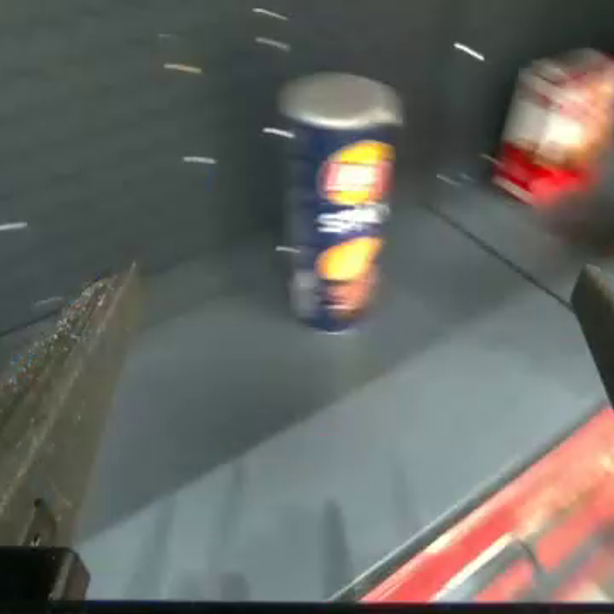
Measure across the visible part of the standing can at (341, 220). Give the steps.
True size ≈ 20.4 cm
Endpoints: (341, 74), (341, 330)
Size in pixels = 330 - 74 = 256 px
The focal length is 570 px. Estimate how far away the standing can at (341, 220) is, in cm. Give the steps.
Distance from the camera = focal length · true size / size in pixels = 570 · 20.4 / 256 = 45.4 cm
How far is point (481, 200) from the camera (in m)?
0.62
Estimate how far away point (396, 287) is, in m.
0.53
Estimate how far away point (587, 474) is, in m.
0.42
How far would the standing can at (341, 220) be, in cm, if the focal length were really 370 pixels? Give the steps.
Distance from the camera = focal length · true size / size in pixels = 370 · 20.4 / 256 = 29.5 cm
